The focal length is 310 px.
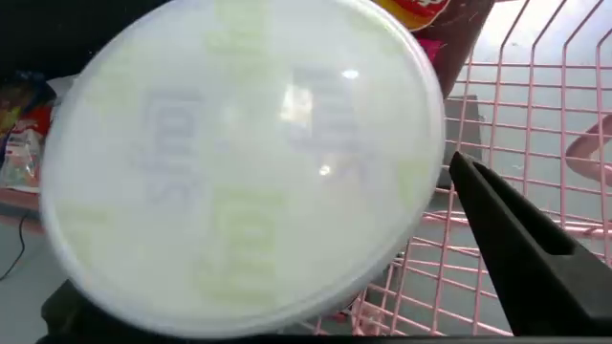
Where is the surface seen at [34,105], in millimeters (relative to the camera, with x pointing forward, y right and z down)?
(671, -572, -148)

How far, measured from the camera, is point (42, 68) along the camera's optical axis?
0.723 m

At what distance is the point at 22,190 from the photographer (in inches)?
23.36

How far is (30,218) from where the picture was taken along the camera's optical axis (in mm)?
1296

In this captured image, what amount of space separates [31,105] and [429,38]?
2.772ft

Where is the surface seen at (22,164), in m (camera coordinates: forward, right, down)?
(0.604, -0.537, -0.019)

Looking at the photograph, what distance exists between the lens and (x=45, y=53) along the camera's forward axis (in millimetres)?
671

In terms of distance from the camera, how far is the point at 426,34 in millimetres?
137

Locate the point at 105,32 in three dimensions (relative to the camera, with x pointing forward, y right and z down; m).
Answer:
(0.566, -0.356, -0.256)

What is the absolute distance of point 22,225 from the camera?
1.304 m

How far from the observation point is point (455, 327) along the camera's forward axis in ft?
2.273

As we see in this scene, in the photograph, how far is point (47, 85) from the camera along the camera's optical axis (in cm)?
69.4

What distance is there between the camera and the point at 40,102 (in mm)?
675
